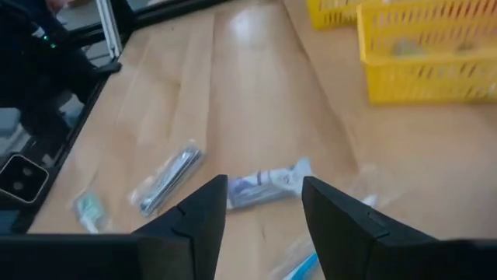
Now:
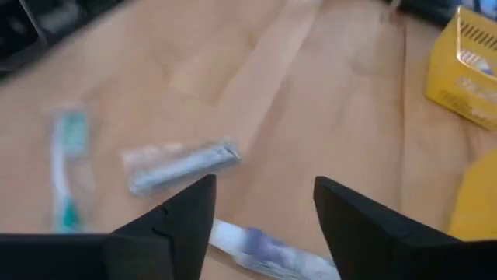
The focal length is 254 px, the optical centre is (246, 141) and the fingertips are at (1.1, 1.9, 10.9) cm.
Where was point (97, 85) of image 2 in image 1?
[94, 170]
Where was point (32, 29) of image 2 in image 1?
[41, 171]
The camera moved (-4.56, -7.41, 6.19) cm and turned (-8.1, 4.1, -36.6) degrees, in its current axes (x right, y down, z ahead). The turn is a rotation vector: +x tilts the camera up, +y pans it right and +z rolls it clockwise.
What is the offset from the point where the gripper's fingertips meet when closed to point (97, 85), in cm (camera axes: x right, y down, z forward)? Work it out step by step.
In image 1: (94, 170)
Lens distortion: small
Corrected for the turn = (94, 170) rotated by (8.1, -4.1, 36.6) degrees = (91, 28)
Shift in y = 28 - 85 = -57 px
Pixels from centre = 28 - 141 = -113 px
Depth = (focal length × move down - pixels from centre × move ahead) / shift = (254 × (-7.41) - (-113) × 6.19) / (-57) = (-1882.14 - (-699.47)) / (-57) = -1182.67 / (-57) = 20.7 cm
Right of the camera = (x - centre x) × depth / focal length = (97 - 246) × 20.7 / 254 = -12.1 cm
Down from the camera = (y - centre y) × depth / focal length = (85 - 141) × 20.7 / 254 = -4.6 cm
Offset = (right, down, depth) - fingertips = (-12.1, -4.6, 20.7) - (1.1, 1.9, 10.9) = (-13.2, -6.5, 9.8) cm
Is that point where the fingertips would close? no
